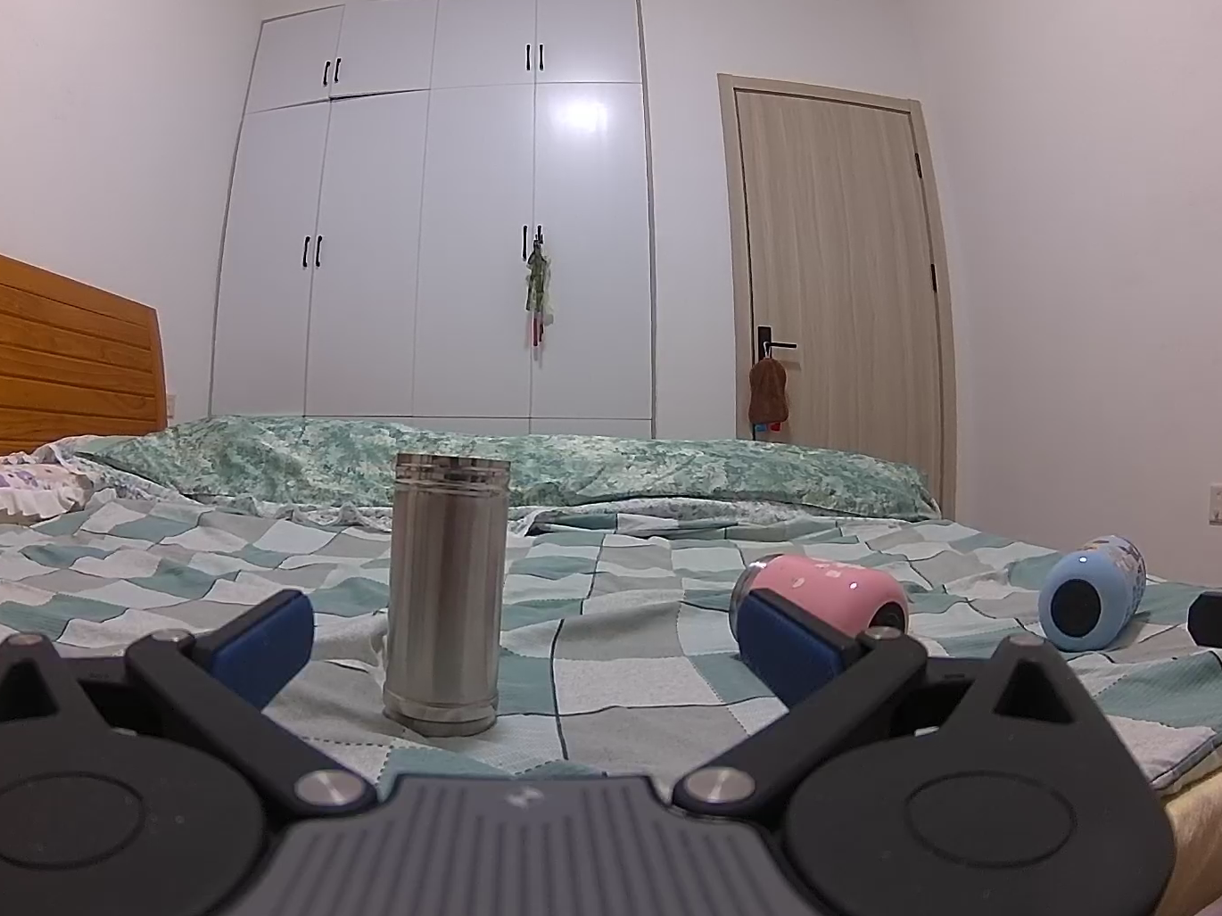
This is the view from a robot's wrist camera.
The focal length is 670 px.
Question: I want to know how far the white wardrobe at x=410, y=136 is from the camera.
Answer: It's 248.6 cm away.

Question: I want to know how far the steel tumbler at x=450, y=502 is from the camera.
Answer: It's 34.1 cm away.

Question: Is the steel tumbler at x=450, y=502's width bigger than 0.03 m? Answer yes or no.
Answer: yes

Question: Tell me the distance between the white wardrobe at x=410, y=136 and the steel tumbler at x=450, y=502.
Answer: Straight line: 251.3 cm.

